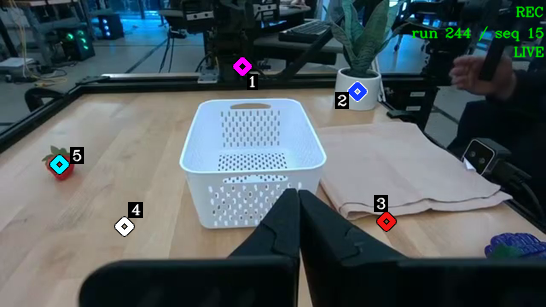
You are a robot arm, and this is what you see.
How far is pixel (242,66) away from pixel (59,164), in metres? About 0.476 metres.
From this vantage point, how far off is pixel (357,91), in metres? About 0.586 metres.
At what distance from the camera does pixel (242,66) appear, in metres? About 0.720 metres.
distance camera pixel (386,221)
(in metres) About 0.316 metres.
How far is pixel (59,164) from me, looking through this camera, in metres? About 0.366 metres.
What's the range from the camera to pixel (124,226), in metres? About 0.304 metres.
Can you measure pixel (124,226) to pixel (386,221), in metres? About 0.295 metres.
